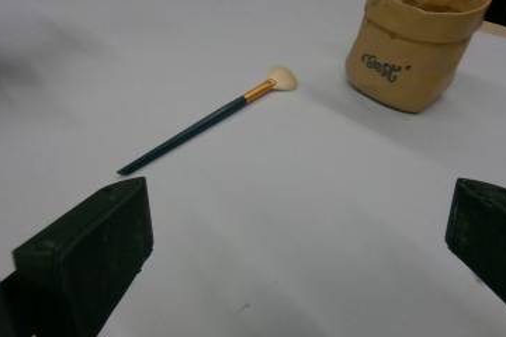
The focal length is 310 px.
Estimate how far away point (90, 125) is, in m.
0.233
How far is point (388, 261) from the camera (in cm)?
15.5
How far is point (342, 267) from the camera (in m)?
0.154
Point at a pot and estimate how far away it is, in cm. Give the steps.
Location: (415, 56)
Opposite edges: (360, 26), (459, 60)
Size in the image = √((459 − 360)² + (60 − 26)²) = 105 px
Real size ≈ 7.4 cm
Depth = focal length × real size ÷ size in the image = 310 × 7.4 ÷ 105 = 21.8 cm
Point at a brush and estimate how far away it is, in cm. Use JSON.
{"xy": [200, 127], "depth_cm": 22.4}
